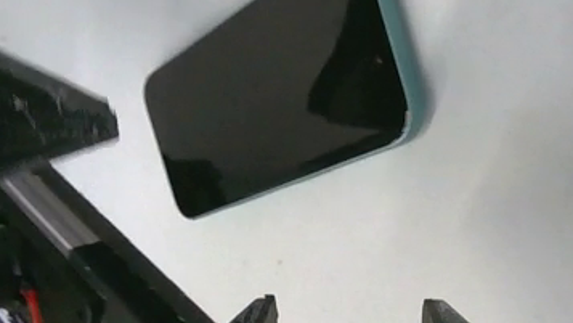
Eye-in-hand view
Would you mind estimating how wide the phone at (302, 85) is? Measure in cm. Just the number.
6.9
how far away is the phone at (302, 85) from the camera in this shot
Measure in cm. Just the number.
23.0
